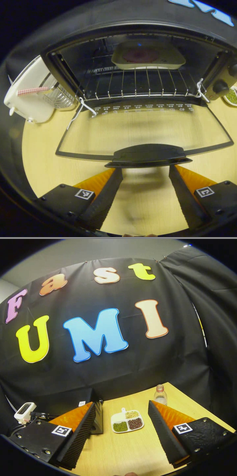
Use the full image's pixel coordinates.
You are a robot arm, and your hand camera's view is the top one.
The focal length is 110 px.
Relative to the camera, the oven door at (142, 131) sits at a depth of 210 mm.
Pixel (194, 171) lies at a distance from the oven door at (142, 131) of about 151 mm.
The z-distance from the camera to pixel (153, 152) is 119 mm.
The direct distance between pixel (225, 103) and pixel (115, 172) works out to 346 mm.
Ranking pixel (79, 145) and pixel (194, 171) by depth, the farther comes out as pixel (79, 145).
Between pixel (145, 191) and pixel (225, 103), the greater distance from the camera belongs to pixel (225, 103).
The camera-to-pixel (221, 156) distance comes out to 136 mm.
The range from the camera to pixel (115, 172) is 125 mm.
